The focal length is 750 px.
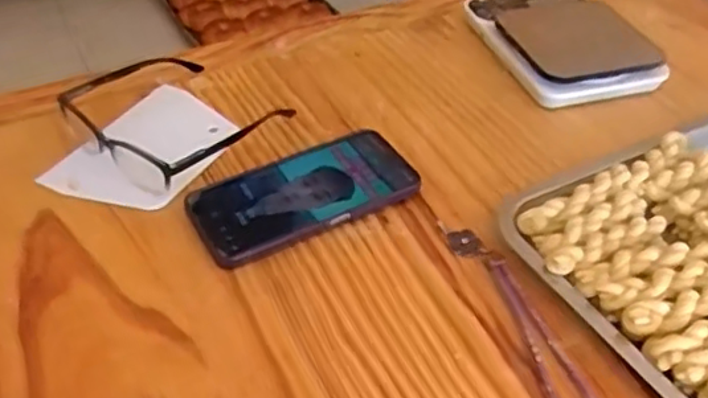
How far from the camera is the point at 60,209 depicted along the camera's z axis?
1.750 ft

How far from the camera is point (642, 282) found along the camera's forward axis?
0.462m

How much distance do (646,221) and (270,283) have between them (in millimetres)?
253

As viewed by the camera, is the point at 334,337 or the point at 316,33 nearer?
the point at 334,337

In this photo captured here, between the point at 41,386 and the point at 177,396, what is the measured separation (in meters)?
0.078

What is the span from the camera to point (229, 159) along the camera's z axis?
0.586 meters

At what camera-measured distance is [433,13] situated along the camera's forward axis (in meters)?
0.733

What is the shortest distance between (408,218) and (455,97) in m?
0.161

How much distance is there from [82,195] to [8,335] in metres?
0.128

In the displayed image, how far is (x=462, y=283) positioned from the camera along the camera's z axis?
1.622ft

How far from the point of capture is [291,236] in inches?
20.09

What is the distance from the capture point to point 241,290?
0.483 m

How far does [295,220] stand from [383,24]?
29.2 centimetres

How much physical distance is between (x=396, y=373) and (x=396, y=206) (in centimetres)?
13.2

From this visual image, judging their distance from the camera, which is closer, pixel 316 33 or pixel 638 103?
pixel 638 103

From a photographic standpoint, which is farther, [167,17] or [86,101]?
[167,17]

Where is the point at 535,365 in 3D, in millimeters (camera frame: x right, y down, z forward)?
(107, 98, 446)

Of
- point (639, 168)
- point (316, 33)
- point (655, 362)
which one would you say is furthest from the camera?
point (316, 33)

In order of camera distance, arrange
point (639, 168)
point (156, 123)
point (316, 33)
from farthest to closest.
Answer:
point (316, 33), point (156, 123), point (639, 168)

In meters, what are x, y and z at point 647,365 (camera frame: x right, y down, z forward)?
(0.171, 0.097, 0.444)

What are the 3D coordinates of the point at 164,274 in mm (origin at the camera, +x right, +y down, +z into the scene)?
(-127, 51, 498)

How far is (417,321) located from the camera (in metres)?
0.473

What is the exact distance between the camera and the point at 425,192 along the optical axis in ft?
1.782
